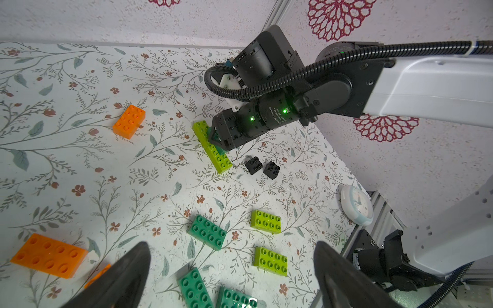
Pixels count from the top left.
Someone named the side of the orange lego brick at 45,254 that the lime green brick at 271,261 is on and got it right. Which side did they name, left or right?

right

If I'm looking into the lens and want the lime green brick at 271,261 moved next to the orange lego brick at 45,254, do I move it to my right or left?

right

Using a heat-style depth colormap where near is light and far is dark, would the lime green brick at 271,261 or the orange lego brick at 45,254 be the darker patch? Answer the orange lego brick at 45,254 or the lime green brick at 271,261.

the lime green brick

